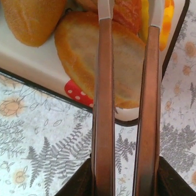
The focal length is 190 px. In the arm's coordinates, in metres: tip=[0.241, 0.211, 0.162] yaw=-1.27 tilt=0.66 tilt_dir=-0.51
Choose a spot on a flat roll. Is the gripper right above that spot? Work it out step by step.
Flat roll: pixel (78, 50)
Spot straight below the gripper: (123, 166)
Error right in the image ≈ 0.010 m (as if seen from straight overhead; perspective puts the point's pixel left of the landing spot)
Error up in the image ≈ 0.085 m
Image right, in the arm's axes = (cos(yaw), sin(yaw)) = (cos(-1.27), sin(-1.27)) = (0.296, -0.955)
Image up, in the arm's axes = (-sin(yaw), cos(yaw)) = (0.955, 0.296)
Move = error right × image right + error up × image up = 0.010 × (0.296, -0.955) + 0.085 × (0.955, 0.296) = (0.084, 0.016) m
New position = tip + move = (0.241, 0.211) + (0.084, 0.016) = (0.325, 0.227) m
Distance to move = √(0.084² + 0.016²) = 0.086 m
Lined up (within 0.02 m)? 0.086 ≥ 0.02, so no
